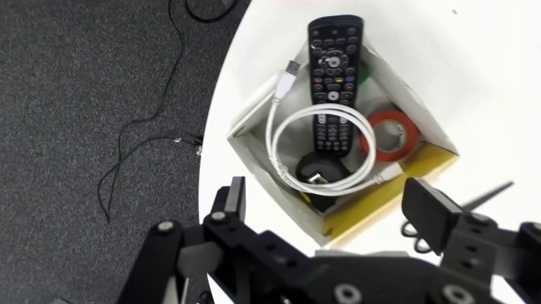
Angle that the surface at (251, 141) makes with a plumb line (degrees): 1
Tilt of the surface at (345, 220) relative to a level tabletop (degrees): 89
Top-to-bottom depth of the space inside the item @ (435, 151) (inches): 3.7
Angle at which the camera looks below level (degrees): 74
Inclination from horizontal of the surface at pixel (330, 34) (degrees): 34
